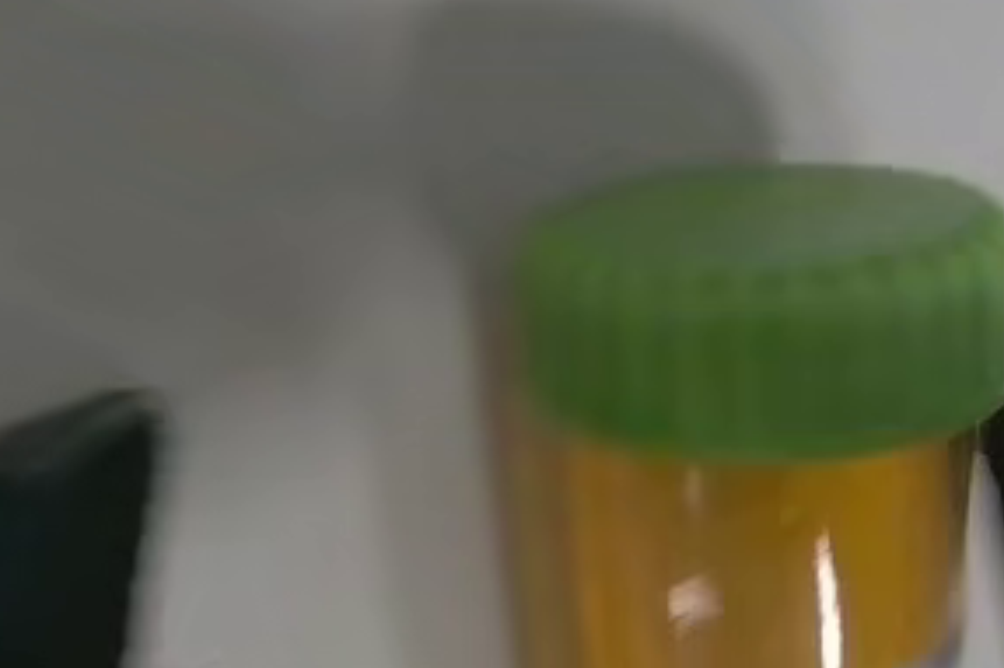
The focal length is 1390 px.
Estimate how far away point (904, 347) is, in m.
0.085
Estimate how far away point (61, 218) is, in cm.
9.8
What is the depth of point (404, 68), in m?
0.102
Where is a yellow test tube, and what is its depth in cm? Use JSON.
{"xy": [760, 347], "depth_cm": 8.4}
